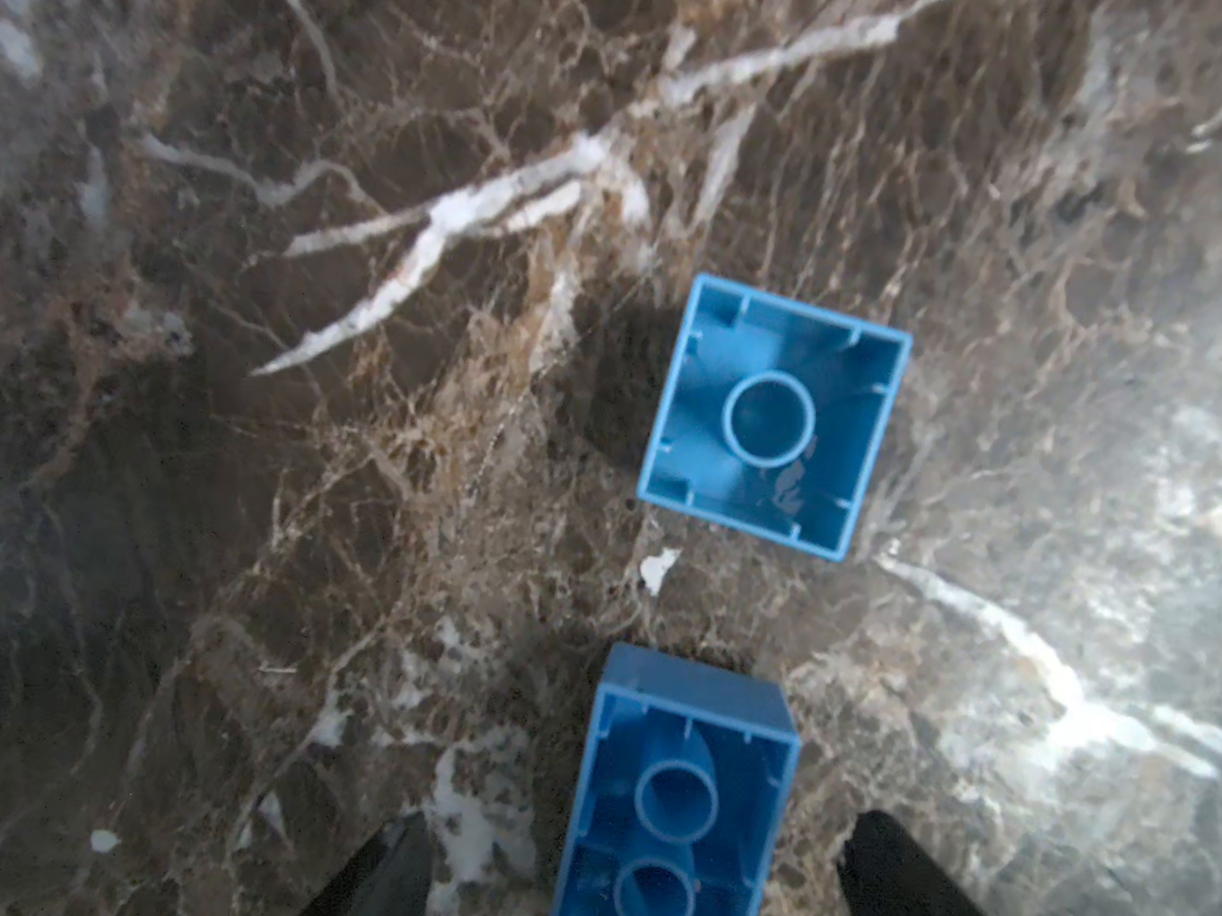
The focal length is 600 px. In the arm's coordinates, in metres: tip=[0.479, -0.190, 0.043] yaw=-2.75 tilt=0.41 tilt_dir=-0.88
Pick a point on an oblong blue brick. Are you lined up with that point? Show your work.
Oblong blue brick: pixel (668, 861)
Going straight down, the gripper lands at: (632, 823)
Offset right in the picture: about 0.007 m
Offset up in the picture: about -0.005 m
Picture right, in the arm's axes = (cos(yaw), sin(yaw)) = (cos(-2.75), sin(-2.75)) = (-0.924, -0.382)
Picture up, in the arm's axes = (-sin(yaw), cos(yaw)) = (0.382, -0.924)
Move = offset right * picture right + offset up * picture up = 0.007 * (-0.924, -0.382) + (-0.005) * (0.382, -0.924) = (-0.008, 0.002) m
New position = tip + move = (0.479, -0.190) + (-0.008, 0.002) = (0.471, -0.188) m
Distance to move = sqrt((-0.008)^2 + 0.002^2) = 0.008 m
Lined up (within 0.02 m)? 0.008 < 0.02, so yes
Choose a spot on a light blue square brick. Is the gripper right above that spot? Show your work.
Light blue square brick: pixel (774, 417)
Going straight down, the gripper lands at: (632, 823)
Offset right in the picture: about 0.023 m
Offset up in the picture: about 0.062 m
Picture right, in the arm's axes = (cos(yaw), sin(yaw)) = (cos(-2.75), sin(-2.75)) = (-0.924, -0.382)
Picture up, in the arm's axes = (-sin(yaw), cos(yaw)) = (0.382, -0.924)
Move = offset right * picture right + offset up * picture up = 0.023 * (-0.924, -0.382) + 0.062 * (0.382, -0.924) = (0.002, -0.066) m
New position = tip + move = (0.479, -0.190) + (0.002, -0.066) = (0.481, -0.256) m
Distance to move = sqrt(0.002^2 + (-0.066)^2) = 0.066 m
Lined up (within 0.02 m)? 0.066 >= 0.02, so no
